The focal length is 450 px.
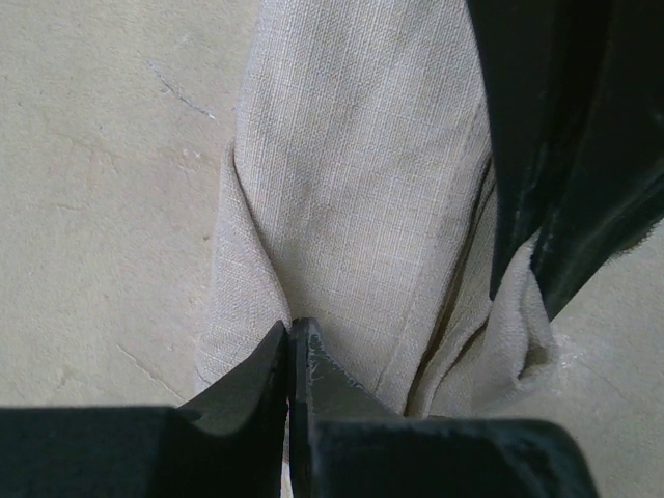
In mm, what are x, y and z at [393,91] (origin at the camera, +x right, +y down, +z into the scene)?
(20, -51, 146)

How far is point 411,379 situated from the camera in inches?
6.24

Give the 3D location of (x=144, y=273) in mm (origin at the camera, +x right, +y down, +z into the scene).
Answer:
(-76, 10, 177)

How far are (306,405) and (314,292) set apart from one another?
0.078 m

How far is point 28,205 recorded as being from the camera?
0.607 ft

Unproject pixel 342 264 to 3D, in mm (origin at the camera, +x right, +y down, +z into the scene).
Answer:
(4, 5, 156)

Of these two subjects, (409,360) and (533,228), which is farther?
(409,360)

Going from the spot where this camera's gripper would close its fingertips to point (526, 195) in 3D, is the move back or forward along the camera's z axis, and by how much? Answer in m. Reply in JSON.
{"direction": "back", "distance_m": 0.051}

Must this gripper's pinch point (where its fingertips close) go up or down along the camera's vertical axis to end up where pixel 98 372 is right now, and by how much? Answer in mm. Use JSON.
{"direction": "down", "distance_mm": 26}

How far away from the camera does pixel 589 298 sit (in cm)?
14.7

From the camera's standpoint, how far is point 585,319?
14.8 centimetres

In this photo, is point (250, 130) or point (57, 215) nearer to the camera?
point (250, 130)

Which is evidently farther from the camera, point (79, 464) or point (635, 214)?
point (635, 214)

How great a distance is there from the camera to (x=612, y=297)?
0.146 metres

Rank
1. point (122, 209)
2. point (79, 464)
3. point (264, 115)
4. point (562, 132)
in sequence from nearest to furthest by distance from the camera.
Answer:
point (79, 464) < point (562, 132) < point (264, 115) < point (122, 209)

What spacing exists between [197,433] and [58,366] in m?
0.185

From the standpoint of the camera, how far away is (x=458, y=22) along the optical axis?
0.140 meters

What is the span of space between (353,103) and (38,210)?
13.9cm

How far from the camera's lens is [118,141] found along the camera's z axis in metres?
0.175

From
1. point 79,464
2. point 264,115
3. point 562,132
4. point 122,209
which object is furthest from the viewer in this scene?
point 122,209

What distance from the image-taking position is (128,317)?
181mm

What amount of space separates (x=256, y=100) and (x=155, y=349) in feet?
0.350

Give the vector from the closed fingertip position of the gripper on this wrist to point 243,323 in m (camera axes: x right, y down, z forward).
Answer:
(-0.020, 0.000, 0.011)

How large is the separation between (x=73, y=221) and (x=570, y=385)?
0.653ft

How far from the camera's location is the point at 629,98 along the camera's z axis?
2.72 inches

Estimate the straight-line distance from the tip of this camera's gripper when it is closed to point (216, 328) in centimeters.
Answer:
3.6

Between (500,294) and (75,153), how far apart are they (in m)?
0.169
